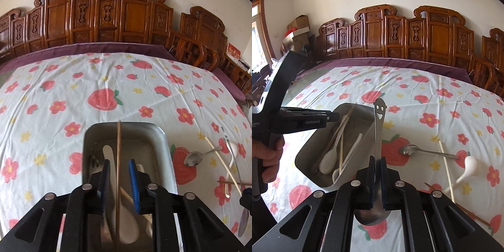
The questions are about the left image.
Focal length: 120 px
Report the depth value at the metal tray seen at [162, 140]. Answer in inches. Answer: 7.4 in.
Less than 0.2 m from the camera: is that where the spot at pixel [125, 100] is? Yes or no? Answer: No.
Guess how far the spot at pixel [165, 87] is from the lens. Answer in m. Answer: 0.357 m.
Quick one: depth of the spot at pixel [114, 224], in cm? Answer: 13.8 cm.
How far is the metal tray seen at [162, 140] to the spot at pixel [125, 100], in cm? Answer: 15.1 cm.
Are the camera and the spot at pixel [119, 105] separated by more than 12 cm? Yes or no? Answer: Yes.
